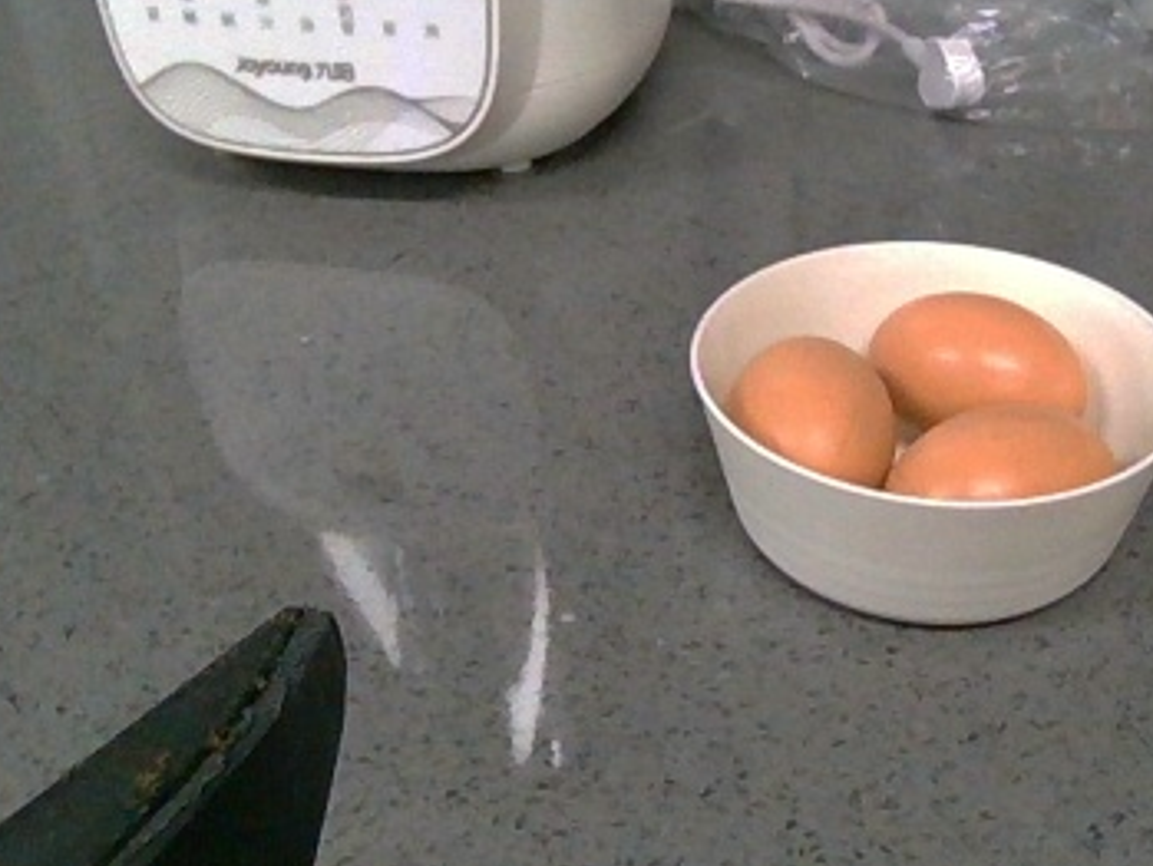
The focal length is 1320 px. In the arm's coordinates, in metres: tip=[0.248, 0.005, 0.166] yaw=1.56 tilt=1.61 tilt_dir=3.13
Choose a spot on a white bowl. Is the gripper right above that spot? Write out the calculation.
White bowl: at (946, 500)
Going straight down, the gripper lands: below the image
Gap right in the image ≈ 0.031 m
Gap up in the image ≈ 0.143 m
Image right, in the arm's axes = (cos(yaw), sin(yaw)) = (cos(1.56), sin(1.56)) = (0.011, 1.000)
Image up, in the arm's axes = (-sin(yaw), cos(yaw)) = (-1.000, 0.011)
Move = gap right × image right + gap up × image up = 0.031 × (0.011, 1.000) + 0.143 × (-1.000, 0.011) = (-0.143, 0.033) m
Target = tip + move = (0.248, 0.005) + (-0.143, 0.033) = (0.105, 0.038) m
Length of the move = √((-0.143)² + 0.033²) = 0.147 m
Lined up (within 0.02 m)? 0.147 ≥ 0.02, so no
